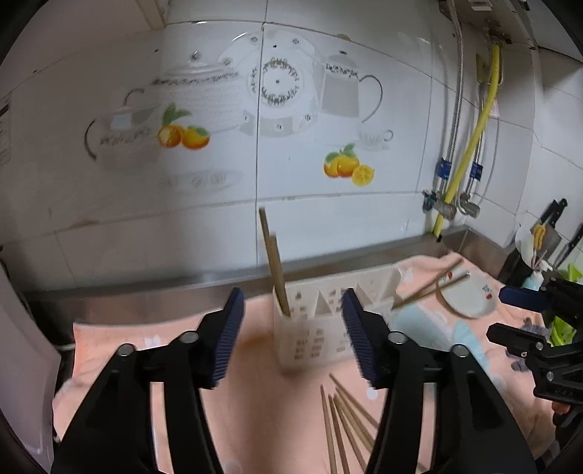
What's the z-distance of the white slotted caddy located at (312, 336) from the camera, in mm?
roughly 257 millimeters
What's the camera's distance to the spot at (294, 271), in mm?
roughly 360 millimeters
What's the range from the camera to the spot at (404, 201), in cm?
roughly 41.4 centimeters
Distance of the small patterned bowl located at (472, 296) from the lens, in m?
roughly 0.429 meters
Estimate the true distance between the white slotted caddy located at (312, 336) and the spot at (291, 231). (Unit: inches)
roughly 6.4 inches
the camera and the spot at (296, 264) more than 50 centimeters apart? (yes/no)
no
